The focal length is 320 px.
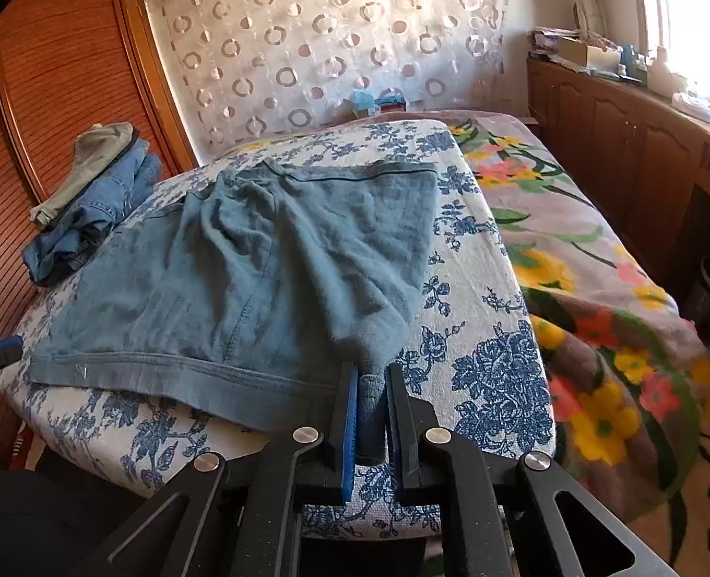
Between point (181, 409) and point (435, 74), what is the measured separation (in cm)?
214.9

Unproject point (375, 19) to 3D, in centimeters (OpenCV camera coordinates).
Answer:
(9.5, -163.8, 147.5)

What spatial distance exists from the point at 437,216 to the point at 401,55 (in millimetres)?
1958

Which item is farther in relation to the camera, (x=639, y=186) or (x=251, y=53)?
(x=251, y=53)

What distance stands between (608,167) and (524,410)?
1.503 m

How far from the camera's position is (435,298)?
0.202 meters

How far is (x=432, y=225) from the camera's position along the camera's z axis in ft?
0.836

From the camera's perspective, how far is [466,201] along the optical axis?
0.276 m

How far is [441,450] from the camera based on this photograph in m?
0.072

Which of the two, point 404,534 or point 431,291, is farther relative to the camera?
point 431,291

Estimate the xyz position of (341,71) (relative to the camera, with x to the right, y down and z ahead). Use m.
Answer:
(-0.102, -1.380, 1.736)

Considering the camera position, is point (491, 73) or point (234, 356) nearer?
point (234, 356)

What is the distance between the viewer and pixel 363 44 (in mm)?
1604

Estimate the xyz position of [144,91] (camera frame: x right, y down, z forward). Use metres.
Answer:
(-0.925, -0.853, 0.995)

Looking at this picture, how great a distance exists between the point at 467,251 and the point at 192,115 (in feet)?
8.186

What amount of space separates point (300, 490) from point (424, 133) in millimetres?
443

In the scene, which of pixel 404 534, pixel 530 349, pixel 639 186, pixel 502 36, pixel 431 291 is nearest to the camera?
pixel 404 534

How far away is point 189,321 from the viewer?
21.8cm

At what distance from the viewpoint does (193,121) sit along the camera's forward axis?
1987 mm

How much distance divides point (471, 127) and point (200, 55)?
1877mm

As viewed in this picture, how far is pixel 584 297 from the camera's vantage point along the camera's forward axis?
0.482 meters

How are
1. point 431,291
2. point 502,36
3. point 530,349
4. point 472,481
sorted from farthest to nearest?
point 502,36
point 431,291
point 530,349
point 472,481

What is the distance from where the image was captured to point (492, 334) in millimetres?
177
